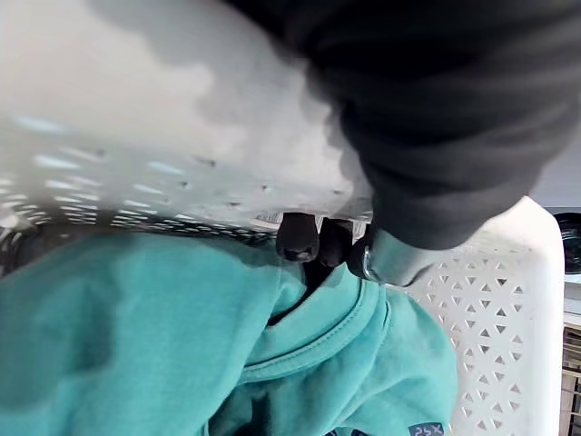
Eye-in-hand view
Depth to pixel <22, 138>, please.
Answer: 5.4 cm.
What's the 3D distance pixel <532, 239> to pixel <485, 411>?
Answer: 11.2 cm.
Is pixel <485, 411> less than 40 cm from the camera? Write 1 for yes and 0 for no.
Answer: 1
